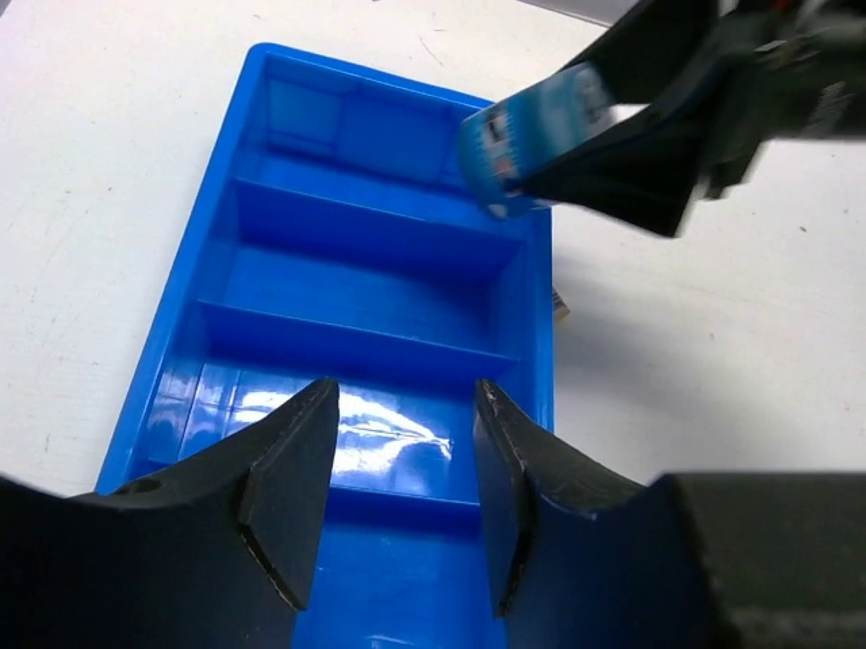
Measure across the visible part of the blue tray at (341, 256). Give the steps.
Real span: about 20.1 cm
Opposite edges: (157, 311), (551, 417)
Span in the image = sqrt((551 - 157)^2 + (417 - 311)^2) = 408 px
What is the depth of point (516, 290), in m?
0.334
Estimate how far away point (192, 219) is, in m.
0.269
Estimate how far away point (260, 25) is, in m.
0.450
